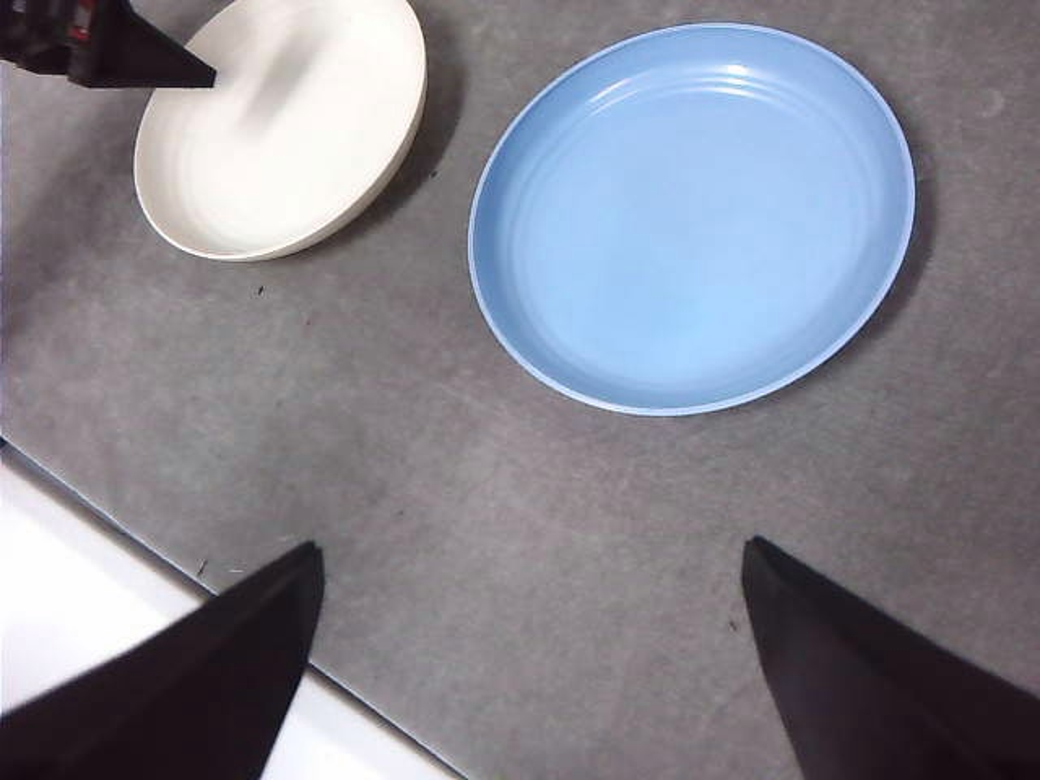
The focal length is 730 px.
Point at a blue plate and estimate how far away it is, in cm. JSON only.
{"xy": [691, 220], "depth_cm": 35.4}
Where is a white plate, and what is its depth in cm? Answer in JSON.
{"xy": [254, 166], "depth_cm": 45.4}
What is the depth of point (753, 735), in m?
0.28
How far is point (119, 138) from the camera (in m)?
0.51
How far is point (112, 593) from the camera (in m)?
0.39
